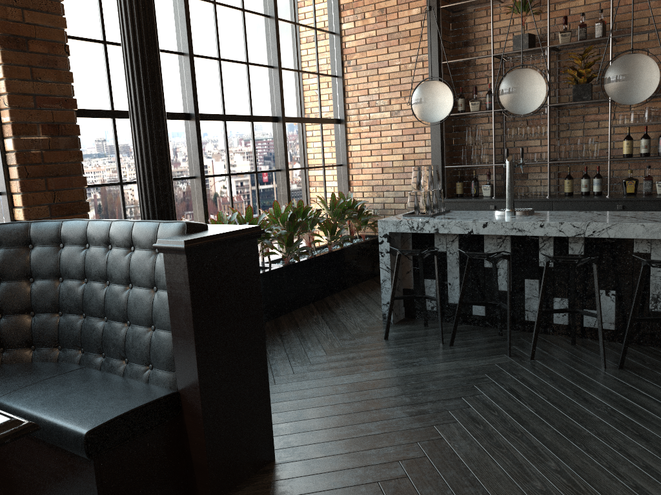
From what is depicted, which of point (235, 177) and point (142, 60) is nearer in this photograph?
point (142, 60)

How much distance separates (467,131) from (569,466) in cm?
446

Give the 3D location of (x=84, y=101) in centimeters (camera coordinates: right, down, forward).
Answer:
(-182, -109, 425)

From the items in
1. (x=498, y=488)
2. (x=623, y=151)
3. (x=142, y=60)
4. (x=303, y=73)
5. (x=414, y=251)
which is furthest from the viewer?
(x=303, y=73)

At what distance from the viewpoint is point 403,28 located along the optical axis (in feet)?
21.1

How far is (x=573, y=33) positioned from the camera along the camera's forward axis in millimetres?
5855

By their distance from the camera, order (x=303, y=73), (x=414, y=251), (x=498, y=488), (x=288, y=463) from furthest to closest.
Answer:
(x=303, y=73), (x=414, y=251), (x=288, y=463), (x=498, y=488)

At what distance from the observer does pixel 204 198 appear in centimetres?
517

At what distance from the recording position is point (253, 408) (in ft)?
8.70

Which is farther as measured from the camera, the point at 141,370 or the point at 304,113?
the point at 304,113

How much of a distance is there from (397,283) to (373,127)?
2613 millimetres

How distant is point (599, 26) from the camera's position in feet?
18.1

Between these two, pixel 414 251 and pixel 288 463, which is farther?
pixel 414 251

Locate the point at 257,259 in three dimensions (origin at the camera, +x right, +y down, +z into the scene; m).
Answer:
(-0.34, 0.05, 2.63)

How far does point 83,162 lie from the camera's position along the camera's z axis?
4265 millimetres

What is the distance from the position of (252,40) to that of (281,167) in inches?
51.8

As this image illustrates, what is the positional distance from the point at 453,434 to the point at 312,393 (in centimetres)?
96

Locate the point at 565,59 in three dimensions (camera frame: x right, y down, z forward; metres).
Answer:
(2.44, -1.96, 5.95)

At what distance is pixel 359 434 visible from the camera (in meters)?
3.00

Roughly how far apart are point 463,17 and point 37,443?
5971 mm

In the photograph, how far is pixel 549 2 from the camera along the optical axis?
560 cm

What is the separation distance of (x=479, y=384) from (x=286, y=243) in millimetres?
2547

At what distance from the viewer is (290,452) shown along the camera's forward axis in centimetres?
286
